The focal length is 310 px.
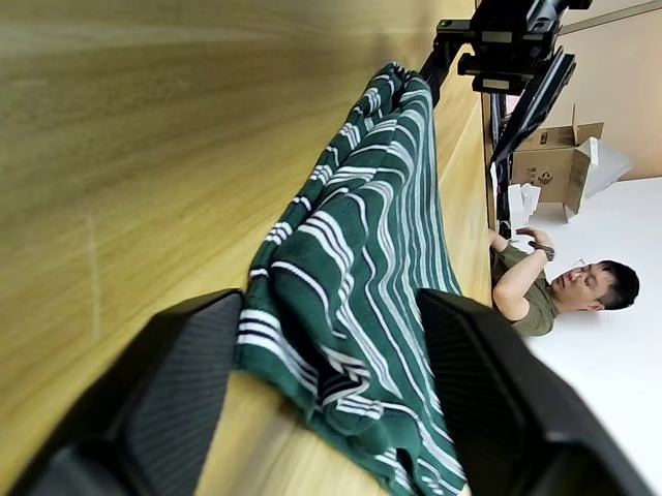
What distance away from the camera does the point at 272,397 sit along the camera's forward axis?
11.6 cm

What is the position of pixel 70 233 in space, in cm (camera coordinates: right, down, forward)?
(-5.6, -0.7, 6.7)

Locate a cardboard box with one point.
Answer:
(553, 166)

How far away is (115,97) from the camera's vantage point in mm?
75

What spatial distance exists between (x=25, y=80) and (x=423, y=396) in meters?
0.235

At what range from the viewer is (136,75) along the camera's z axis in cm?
8.0

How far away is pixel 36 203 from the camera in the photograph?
0.203ft

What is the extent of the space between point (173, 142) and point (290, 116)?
0.061 m

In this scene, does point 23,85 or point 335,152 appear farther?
point 335,152

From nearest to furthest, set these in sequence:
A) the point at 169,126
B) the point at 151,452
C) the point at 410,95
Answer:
the point at 151,452, the point at 169,126, the point at 410,95

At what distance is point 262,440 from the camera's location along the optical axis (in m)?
0.112

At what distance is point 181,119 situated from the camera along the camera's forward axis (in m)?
0.091

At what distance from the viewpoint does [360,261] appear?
0.166 metres

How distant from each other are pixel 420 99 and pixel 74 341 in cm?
23.0

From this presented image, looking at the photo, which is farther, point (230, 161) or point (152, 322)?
point (230, 161)

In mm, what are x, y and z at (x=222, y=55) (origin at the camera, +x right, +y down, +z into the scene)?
(-36, -70, 105)

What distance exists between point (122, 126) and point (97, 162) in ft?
0.039

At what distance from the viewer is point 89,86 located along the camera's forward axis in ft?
0.232
